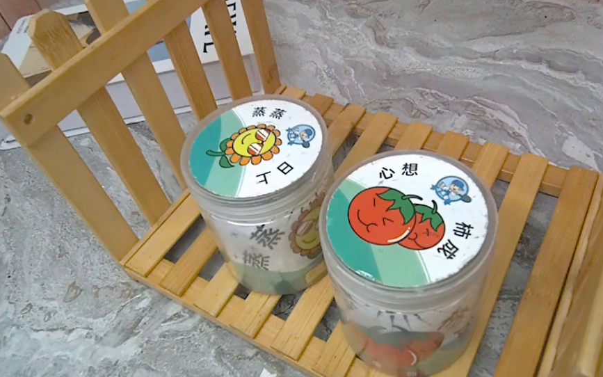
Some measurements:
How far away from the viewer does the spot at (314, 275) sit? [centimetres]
29.9 centimetres
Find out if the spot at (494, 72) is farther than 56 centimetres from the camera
nope
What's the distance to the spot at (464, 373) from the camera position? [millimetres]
246 millimetres
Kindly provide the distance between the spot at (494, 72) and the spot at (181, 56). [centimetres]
28.8 centimetres
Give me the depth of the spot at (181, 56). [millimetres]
335 millimetres
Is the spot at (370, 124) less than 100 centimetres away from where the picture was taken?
yep
